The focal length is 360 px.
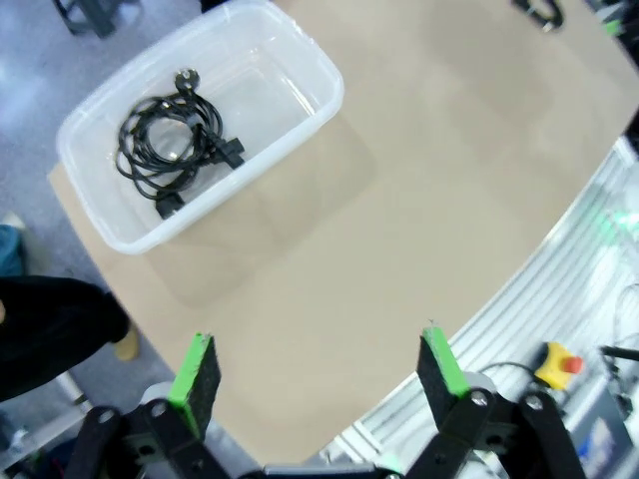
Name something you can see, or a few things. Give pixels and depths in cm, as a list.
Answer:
- red stop button (560, 364): 58.9 cm
- bin (335, 94): 38.8 cm

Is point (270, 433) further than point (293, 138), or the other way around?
point (270, 433)

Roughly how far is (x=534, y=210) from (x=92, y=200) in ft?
2.10

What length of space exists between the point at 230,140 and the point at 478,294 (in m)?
0.42

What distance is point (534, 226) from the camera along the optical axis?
1.695 feet

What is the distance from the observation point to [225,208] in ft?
1.59

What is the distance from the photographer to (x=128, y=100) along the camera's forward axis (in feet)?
1.35

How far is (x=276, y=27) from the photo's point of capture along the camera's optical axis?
0.41 metres

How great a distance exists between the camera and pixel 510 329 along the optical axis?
65.5 centimetres

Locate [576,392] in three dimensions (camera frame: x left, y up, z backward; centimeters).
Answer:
(-61.0, -34.4, -64.7)

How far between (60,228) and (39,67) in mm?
949

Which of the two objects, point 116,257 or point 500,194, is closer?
point 116,257

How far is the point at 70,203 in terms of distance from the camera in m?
0.47

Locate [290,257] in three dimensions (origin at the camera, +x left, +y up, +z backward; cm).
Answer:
(3.7, -1.5, -48.6)

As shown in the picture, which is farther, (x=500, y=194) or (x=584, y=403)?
(x=584, y=403)

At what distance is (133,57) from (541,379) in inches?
75.90

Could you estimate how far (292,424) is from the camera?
0.47 metres

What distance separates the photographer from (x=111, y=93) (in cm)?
37.8
